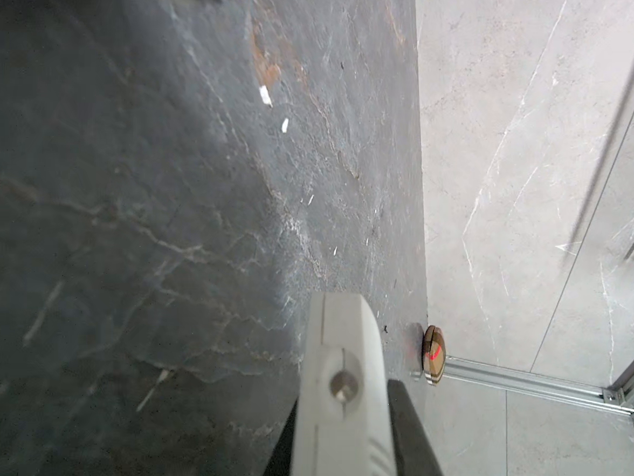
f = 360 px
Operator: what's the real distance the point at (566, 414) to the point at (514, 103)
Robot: 73.6 centimeters
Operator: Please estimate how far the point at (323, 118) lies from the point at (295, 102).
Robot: 2.7 centimeters
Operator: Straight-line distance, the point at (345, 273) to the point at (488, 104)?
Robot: 31.0 centimeters
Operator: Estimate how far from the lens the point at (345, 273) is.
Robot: 19.7 centimeters
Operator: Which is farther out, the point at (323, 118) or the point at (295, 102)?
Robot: the point at (323, 118)
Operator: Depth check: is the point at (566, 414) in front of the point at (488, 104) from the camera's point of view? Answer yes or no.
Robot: no
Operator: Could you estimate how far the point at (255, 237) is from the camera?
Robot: 11.3 centimeters
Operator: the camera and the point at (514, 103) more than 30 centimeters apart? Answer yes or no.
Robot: yes
